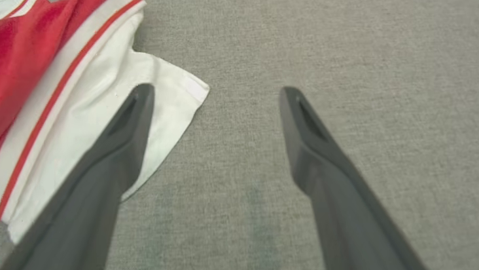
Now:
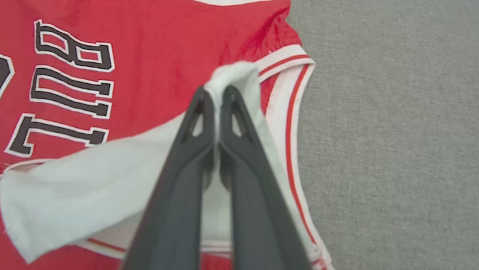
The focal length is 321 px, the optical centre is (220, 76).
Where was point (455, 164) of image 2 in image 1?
[382, 20]
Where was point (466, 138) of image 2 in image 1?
[389, 1]
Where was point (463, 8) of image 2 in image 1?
out of view
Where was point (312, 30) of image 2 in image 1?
out of view
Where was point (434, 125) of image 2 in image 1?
out of view
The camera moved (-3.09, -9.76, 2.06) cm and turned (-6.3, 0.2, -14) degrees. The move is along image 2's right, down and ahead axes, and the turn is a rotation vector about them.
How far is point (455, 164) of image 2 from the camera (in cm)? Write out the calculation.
In image 1: (382, 20)
Lens distortion: too large to triangulate
Depth ≈ 21.5 cm
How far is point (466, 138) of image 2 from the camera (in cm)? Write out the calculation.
In image 1: (389, 1)
Lens distortion: too large to triangulate
Depth ≈ 22.6 cm
